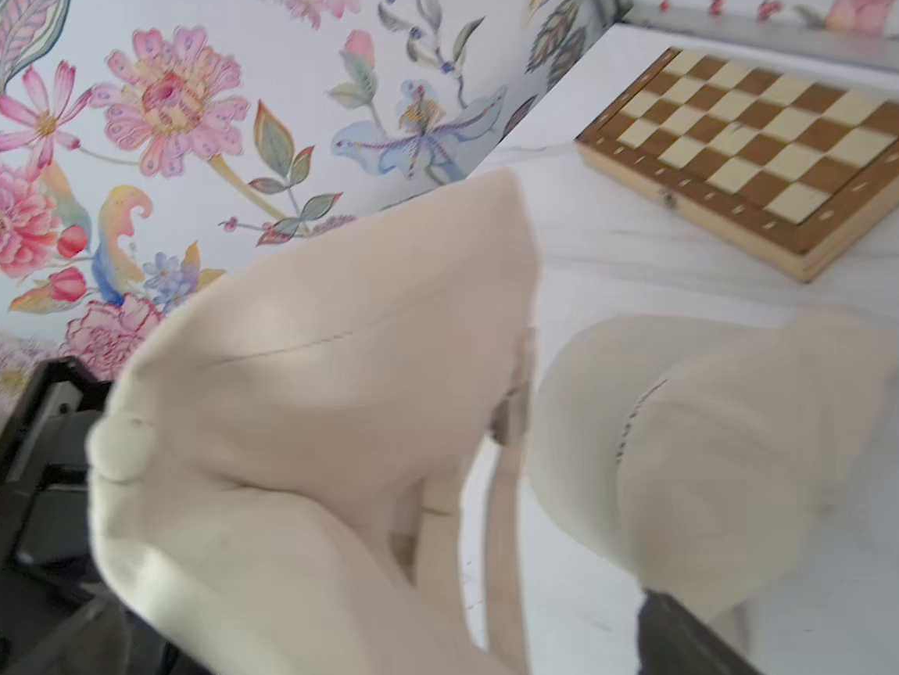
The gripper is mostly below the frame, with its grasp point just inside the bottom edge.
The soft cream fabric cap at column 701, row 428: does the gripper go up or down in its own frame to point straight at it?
Down

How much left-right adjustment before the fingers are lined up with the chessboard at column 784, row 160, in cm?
Right 28.9 cm

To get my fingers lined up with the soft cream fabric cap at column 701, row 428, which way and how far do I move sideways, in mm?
Right 163 mm

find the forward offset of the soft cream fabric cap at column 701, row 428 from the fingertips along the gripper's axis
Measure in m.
Around 0.158 m

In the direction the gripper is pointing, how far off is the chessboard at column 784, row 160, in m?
Around 0.327 m

